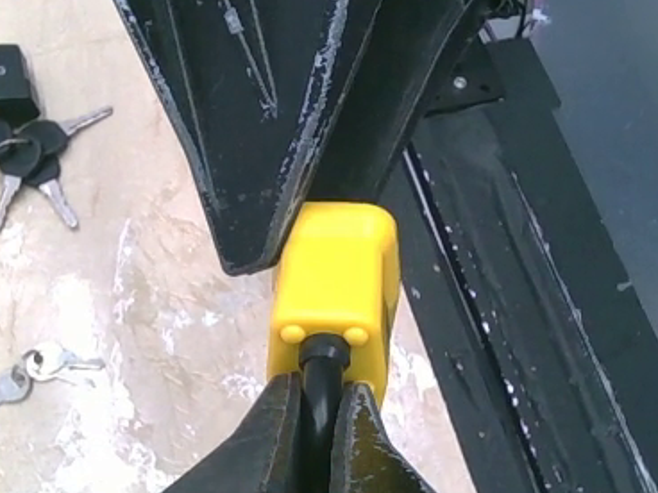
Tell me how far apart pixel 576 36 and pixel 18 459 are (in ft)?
1.61

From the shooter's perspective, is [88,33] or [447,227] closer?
[447,227]

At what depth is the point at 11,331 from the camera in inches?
15.91

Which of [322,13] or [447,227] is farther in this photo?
[447,227]

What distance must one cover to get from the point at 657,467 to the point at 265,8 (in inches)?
15.01

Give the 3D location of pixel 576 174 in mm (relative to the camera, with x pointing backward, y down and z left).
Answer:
(-493, -52, -177)

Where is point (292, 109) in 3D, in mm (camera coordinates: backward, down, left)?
(-147, -28, 7)

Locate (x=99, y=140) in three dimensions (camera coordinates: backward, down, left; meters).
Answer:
(-0.465, -0.069, 0.149)

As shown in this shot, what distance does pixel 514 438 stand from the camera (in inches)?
16.36

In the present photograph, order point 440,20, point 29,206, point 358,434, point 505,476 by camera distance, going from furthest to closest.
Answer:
point 29,206 → point 505,476 → point 440,20 → point 358,434

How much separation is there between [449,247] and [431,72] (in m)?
0.30

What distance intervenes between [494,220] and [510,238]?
0.02 meters

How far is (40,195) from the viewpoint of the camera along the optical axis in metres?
0.44

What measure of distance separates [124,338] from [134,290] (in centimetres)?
3.1

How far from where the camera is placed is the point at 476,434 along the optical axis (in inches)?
16.33

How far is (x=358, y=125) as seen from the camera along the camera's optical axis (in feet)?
0.58

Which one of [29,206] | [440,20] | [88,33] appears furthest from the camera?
[88,33]

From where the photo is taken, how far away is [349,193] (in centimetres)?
17.8

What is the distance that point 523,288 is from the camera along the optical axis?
17.81 inches

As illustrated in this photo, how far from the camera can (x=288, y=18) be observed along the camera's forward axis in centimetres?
14.6

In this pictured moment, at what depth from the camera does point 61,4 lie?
509 millimetres

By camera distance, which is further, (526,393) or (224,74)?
(526,393)

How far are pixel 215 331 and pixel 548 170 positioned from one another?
0.845 feet
